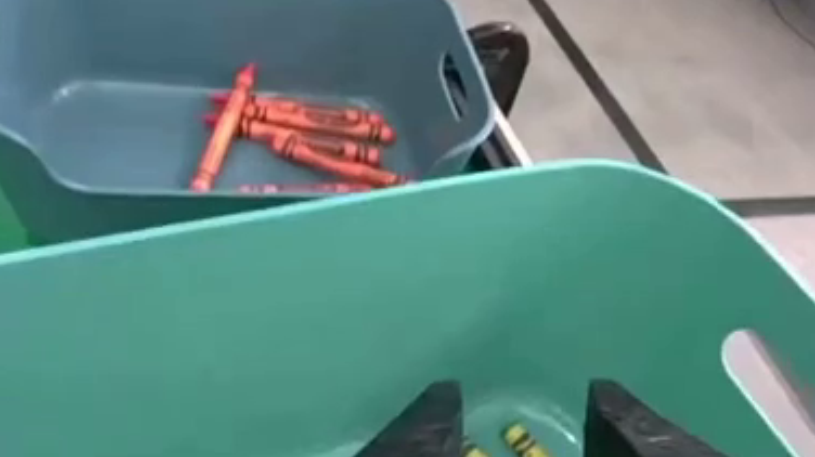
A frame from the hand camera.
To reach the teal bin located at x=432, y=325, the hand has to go left.
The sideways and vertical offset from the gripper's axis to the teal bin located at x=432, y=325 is 0.024 m left and 0.039 m down.
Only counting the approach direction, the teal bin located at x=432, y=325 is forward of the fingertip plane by 0.129 m.
